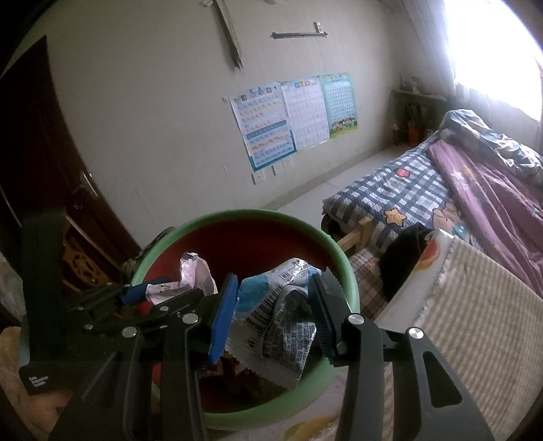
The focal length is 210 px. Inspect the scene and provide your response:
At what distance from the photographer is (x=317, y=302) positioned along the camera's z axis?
0.091 metres

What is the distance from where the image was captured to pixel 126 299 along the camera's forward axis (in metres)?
0.150

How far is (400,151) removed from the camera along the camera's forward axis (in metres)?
1.992

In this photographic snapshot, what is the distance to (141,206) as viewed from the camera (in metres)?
1.163

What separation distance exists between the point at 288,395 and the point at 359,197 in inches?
32.19

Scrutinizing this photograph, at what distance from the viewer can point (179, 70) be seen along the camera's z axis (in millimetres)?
868

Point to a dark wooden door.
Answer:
(44, 163)

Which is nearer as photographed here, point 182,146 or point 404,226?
point 404,226

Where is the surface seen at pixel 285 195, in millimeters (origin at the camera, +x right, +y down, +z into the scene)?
(115, -278, 1728)

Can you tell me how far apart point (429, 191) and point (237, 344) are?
3.317 feet

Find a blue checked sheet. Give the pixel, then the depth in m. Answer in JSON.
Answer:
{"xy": [400, 190], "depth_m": 0.792}

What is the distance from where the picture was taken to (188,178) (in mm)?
1258

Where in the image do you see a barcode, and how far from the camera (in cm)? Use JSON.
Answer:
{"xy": [267, 308], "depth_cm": 10.8}

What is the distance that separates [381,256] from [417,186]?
1.431 feet

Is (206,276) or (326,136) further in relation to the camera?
(326,136)

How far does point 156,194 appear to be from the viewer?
46.81 inches

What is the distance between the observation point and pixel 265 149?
143.9 centimetres

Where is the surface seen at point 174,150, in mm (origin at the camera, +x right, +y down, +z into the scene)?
(-599, -478, 1119)

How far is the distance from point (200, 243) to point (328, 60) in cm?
181.3

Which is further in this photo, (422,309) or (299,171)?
(299,171)
